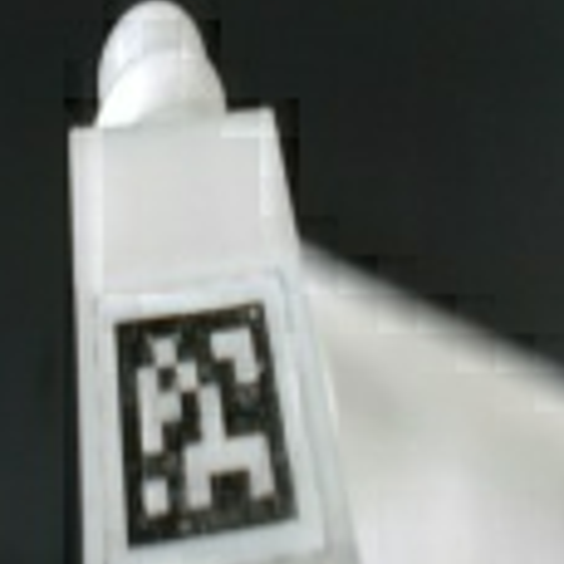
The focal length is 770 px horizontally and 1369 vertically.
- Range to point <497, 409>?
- About 21.4 cm
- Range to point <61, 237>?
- About 21.2 cm
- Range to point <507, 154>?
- About 23.3 cm
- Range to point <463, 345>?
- About 21.9 cm
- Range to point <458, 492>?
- About 21.2 cm
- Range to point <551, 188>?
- About 23.3 cm
